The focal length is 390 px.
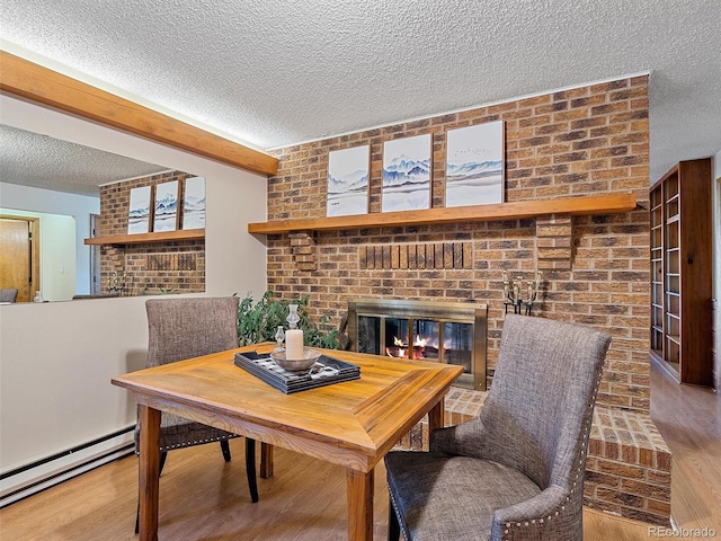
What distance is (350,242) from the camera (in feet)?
10.7

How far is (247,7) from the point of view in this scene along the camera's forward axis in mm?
1714

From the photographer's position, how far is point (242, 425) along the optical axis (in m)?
1.23

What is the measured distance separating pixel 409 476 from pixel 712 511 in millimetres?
1745

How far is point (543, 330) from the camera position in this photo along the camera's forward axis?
1334 millimetres

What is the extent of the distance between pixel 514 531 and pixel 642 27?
224 centimetres

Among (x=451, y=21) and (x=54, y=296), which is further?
(x=54, y=296)

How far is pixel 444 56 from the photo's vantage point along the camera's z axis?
6.89 ft

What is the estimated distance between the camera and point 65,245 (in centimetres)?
224

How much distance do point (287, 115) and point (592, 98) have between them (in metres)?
2.04

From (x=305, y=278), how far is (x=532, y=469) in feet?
8.28

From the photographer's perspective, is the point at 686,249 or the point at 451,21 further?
the point at 686,249

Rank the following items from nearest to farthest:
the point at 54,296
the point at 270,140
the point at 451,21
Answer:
the point at 451,21
the point at 54,296
the point at 270,140

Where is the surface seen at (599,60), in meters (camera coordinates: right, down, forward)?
(1.33, -1.16, 2.14)

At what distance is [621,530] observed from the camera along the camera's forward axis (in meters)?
1.78

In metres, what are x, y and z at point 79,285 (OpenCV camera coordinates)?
(-1.66, 0.09, 2.27)

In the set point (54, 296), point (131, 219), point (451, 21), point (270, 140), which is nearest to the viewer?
point (451, 21)

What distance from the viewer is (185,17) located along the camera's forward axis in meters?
1.78

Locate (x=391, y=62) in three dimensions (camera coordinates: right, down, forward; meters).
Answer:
(0.17, -1.16, 2.16)

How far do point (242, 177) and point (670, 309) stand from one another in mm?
5065

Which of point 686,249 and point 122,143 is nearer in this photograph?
point 122,143

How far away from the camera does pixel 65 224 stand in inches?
88.4

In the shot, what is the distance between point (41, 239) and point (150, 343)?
886 mm
